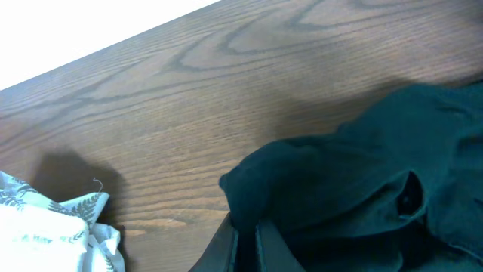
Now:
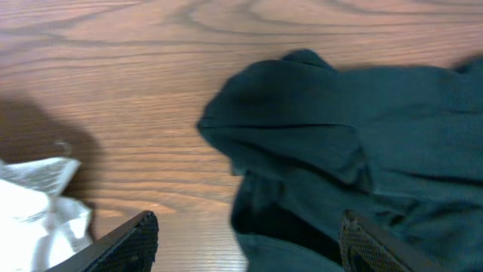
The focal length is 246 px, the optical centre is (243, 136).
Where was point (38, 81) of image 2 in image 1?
[75, 135]
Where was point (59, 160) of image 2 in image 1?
[94, 194]
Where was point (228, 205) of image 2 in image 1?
[227, 212]
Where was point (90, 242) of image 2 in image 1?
[122, 258]
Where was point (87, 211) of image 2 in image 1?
[118, 232]
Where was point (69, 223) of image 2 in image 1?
[104, 242]
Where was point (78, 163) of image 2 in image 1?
[108, 195]
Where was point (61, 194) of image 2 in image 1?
[97, 221]
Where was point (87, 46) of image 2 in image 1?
[107, 102]
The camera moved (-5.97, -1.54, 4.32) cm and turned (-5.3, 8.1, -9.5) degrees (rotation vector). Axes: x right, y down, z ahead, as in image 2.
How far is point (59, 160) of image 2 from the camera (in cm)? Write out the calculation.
In image 1: (94, 194)
Lens distortion: small
Without the rotation = (94, 194) rotated by (5.3, -8.1, 9.5) degrees = (38, 145)
Disparity in x = 38 − 59 = -21 px
Pixels from centre = 38 − 243 = -205 px
Depth = (focal length × move right − pixels from centre × move ahead) / disparity = (246 × (-5.97) − (-205) × 4.32) / (-21) = (-1468.62 − (-885.6)) / (-21) = -583.02 / (-21) = 27.8 cm
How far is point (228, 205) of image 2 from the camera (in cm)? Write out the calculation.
In image 1: (227, 212)
Lens distortion: small
Without the rotation = (227, 212) rotated by (5.3, -8.1, 9.5) degrees = (182, 183)
Disparity in x = 182 − 228 = -46 px
Pixels from centre = 182 − 243 = -61 px
Depth = (focal length × move right − pixels from centre × move ahead) / disparity = (246 × (-5.97) − (-61) × 4.32) / (-46) = (-1468.62 − (-263.52)) / (-46) = -1205.1 / (-46) = 26.2 cm
